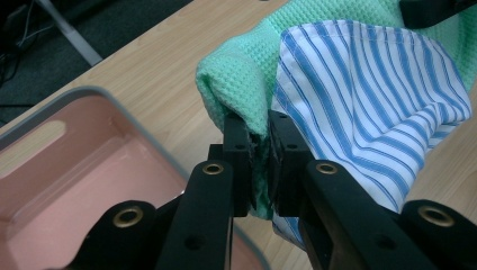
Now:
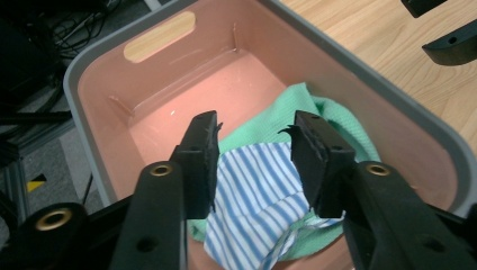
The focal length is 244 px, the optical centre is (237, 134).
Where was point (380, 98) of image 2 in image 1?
hidden
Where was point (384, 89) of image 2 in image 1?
hidden
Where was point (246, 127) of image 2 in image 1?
hidden
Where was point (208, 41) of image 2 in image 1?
[87, 135]
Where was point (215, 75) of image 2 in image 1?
[101, 166]
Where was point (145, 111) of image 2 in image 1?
[28, 217]
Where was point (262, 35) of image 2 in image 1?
[134, 130]
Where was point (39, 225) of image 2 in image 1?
on the gripper
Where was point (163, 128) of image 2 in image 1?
[48, 234]
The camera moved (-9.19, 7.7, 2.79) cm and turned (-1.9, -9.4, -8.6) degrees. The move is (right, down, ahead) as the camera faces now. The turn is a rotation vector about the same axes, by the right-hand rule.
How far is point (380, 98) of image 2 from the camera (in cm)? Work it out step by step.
In image 1: hidden, so can't triangulate
Depth by eye ≈ 16.4 cm
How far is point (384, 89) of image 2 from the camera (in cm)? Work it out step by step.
In image 1: hidden, so can't triangulate
Depth by eye ≈ 15.9 cm
